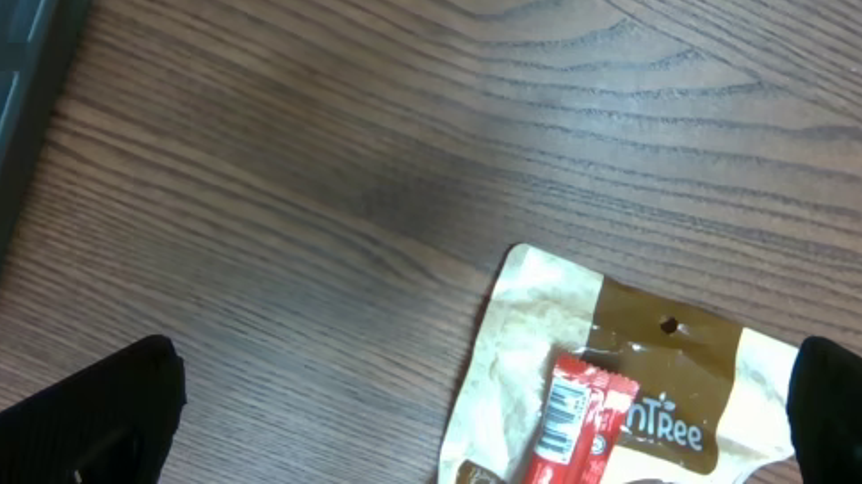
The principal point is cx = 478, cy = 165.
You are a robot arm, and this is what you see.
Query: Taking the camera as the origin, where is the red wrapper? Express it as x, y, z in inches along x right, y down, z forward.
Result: (1.8, 3.6, 9.1)
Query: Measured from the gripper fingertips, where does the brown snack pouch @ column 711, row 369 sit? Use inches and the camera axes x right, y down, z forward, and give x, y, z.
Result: (4.1, 2.2, 6.3)
